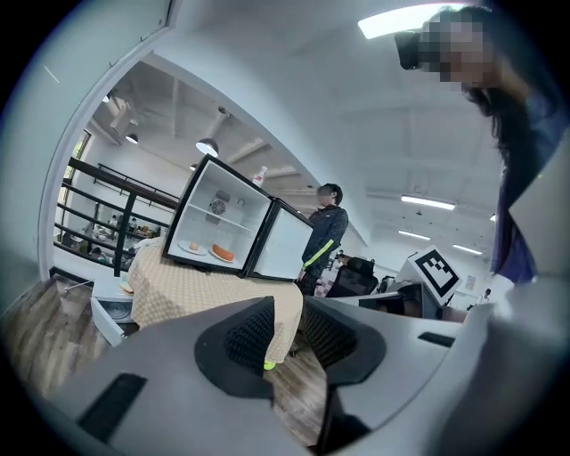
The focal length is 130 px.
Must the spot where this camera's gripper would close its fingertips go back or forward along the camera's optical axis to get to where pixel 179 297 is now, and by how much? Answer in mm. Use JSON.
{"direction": "forward", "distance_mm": 224}

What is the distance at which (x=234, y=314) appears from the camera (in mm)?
74

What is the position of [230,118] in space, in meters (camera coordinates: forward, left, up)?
(2.834, 1.505, 2.953)

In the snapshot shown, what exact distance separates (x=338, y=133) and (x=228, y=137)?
10.823 ft

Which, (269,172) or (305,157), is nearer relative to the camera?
(305,157)

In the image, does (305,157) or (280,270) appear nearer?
(280,270)

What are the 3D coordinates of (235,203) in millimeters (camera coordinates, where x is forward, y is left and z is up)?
(814, 324, 164)

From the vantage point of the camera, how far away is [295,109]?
1626 mm

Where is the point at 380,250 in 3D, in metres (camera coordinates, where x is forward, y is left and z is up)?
(5.129, -4.089, -0.930)

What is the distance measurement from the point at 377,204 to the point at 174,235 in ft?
17.171

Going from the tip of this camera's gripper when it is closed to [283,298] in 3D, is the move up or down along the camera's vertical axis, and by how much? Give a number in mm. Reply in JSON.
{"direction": "down", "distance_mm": 312}

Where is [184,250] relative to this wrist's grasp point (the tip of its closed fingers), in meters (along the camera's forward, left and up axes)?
(0.420, 0.477, -0.045)

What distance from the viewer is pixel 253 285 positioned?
0.675 m

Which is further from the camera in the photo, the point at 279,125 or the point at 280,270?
the point at 279,125

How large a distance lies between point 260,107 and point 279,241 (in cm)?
164.0

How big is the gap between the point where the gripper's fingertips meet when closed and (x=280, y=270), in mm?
742

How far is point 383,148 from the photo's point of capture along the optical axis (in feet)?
7.602

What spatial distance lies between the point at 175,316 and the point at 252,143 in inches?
179.92

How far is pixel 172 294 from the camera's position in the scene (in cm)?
32.9

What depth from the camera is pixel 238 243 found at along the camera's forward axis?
797 millimetres

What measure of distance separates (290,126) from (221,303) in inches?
83.74

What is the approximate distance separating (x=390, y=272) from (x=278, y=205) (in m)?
6.141

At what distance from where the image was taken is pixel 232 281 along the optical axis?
0.617 meters

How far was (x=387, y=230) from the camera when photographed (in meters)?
5.295

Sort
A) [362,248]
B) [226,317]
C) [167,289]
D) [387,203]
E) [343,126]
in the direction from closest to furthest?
1. [226,317]
2. [167,289]
3. [343,126]
4. [387,203]
5. [362,248]

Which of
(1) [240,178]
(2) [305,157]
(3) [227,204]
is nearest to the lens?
(1) [240,178]

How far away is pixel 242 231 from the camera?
31.80 inches
